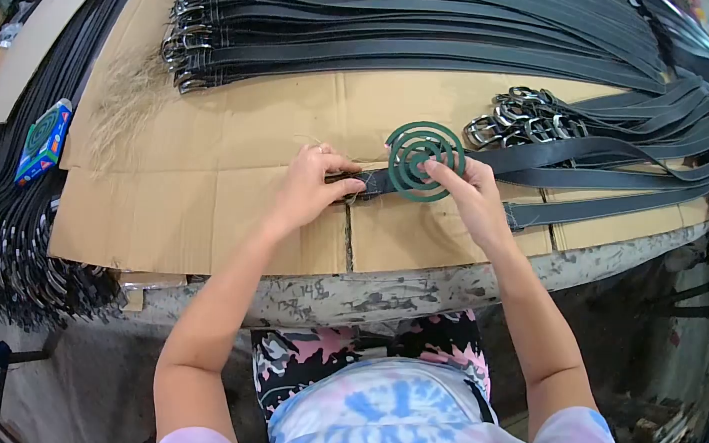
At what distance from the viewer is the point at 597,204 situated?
1.353 ft

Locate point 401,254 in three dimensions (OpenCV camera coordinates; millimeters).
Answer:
(60, 42, 380)

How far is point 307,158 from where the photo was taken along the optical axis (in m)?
0.33

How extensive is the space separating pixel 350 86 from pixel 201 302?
0.37 meters

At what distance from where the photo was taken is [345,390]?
0.34 metres

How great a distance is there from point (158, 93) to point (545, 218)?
2.114 feet

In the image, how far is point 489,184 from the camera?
305mm

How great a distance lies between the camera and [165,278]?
367 mm

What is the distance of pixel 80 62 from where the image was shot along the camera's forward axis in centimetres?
39.8

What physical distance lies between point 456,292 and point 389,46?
373 mm

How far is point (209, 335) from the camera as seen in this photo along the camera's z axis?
0.913 feet

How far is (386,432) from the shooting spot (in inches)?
9.98

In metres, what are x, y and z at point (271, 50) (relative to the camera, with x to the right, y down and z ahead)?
(-0.123, -0.264, 0.406)

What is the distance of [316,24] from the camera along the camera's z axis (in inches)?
15.88

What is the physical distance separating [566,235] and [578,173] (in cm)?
10.1

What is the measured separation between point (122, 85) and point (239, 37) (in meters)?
0.23

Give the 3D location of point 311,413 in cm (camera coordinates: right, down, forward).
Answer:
(-4.8, 23.8, 32.4)

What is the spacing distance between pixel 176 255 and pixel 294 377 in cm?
25.1
